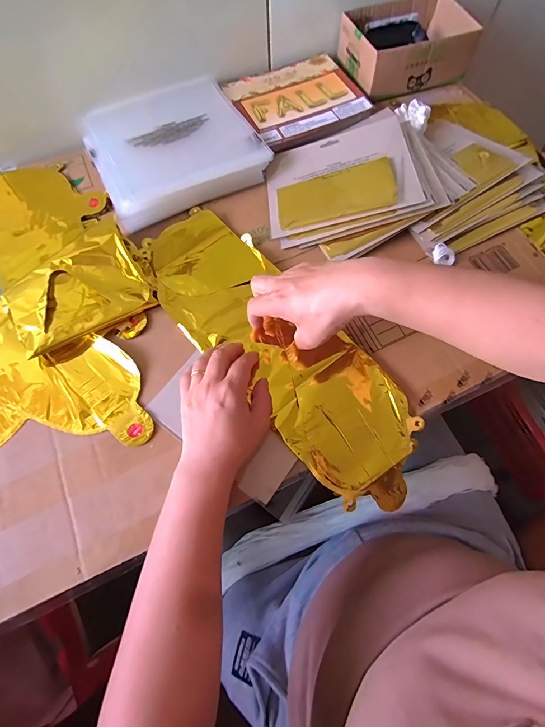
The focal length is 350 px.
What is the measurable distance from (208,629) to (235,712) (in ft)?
0.937

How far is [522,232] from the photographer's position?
1.541 ft

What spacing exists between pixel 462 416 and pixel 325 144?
62.7 centimetres

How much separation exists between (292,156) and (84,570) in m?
0.565

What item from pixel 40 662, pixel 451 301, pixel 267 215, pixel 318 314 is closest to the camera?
pixel 451 301

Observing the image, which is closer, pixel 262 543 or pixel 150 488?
pixel 150 488

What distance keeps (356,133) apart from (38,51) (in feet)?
1.788

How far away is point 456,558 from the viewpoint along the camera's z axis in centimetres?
36.3

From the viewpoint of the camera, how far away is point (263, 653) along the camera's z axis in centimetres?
39.4

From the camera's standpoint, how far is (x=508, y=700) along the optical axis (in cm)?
18.6

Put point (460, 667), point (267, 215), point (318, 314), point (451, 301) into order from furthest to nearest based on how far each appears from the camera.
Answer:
point (267, 215), point (318, 314), point (451, 301), point (460, 667)

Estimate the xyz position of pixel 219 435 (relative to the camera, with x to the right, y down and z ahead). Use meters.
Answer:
(-0.048, 0.065, 0.325)

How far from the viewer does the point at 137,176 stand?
487 mm

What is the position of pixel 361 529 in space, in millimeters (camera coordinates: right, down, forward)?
(115, 215, 459)

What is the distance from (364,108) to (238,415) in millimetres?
528

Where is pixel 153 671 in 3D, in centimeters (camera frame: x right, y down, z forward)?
(-7.9, 20.6, 24.2)

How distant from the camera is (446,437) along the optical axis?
24.90 inches

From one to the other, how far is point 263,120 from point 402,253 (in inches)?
12.22

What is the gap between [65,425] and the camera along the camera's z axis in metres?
0.391

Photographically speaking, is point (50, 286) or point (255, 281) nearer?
point (255, 281)

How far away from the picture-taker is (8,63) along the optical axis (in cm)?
57.2

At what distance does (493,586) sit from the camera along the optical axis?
0.244m

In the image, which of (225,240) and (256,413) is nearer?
(256,413)
